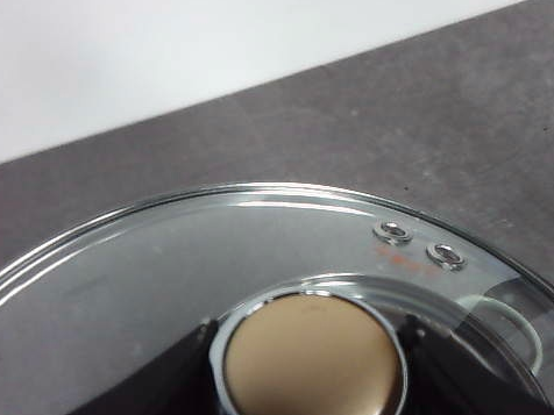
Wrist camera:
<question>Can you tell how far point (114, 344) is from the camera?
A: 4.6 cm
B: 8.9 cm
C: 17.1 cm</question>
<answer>C: 17.1 cm</answer>
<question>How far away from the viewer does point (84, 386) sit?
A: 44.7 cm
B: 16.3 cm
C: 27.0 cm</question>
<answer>B: 16.3 cm</answer>
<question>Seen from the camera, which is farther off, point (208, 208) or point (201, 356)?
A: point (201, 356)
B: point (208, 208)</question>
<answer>B: point (208, 208)</answer>
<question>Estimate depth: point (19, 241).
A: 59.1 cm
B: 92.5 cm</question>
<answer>A: 59.1 cm</answer>
